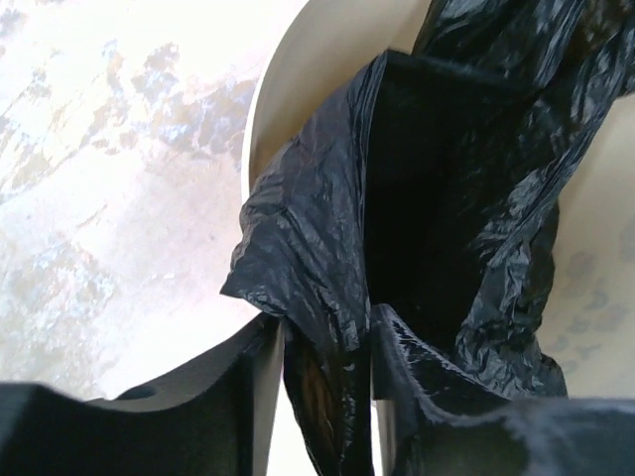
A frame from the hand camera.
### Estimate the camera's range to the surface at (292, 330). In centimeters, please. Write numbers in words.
twelve centimetres

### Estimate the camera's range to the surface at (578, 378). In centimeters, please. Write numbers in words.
twenty-two centimetres

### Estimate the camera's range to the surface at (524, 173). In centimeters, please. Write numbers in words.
nineteen centimetres

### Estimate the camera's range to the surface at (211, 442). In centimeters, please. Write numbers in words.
seven centimetres

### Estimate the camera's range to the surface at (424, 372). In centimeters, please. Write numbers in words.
nine centimetres

